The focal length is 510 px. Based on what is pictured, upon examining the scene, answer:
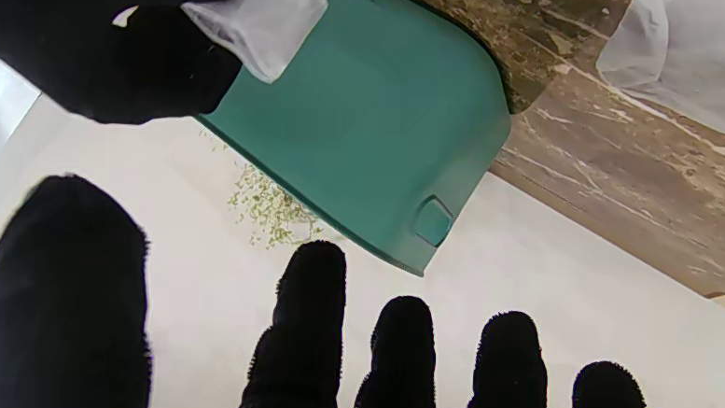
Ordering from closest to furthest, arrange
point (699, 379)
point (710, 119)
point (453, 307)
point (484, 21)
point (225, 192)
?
point (710, 119) < point (484, 21) < point (699, 379) < point (453, 307) < point (225, 192)

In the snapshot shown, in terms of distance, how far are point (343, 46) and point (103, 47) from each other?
5.84 inches

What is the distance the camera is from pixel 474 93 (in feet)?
1.090

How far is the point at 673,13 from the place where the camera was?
0.650 feet

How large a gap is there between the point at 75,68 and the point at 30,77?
0.023 meters

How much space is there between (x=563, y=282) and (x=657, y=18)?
444mm

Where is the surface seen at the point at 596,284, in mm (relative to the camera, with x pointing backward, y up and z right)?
(-583, -93, 268)

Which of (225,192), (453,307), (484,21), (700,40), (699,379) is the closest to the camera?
(700,40)

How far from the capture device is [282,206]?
0.782 meters

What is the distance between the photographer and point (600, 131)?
34.0 centimetres

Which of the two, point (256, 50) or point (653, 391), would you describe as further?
point (653, 391)

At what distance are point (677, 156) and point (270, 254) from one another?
577 mm

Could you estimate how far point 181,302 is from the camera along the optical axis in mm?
801

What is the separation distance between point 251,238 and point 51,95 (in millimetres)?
550

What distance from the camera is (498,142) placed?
0.415 metres

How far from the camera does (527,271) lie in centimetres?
61.8

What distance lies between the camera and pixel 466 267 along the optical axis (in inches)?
25.54

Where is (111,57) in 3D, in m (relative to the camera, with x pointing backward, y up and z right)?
(-0.248, 0.070, -0.121)

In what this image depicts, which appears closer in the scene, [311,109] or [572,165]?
[311,109]

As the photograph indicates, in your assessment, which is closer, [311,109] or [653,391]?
[311,109]

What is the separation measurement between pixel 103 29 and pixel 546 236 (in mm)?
531

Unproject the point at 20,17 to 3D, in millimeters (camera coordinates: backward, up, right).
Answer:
(-219, 79, -145)

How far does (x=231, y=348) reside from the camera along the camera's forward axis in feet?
2.444
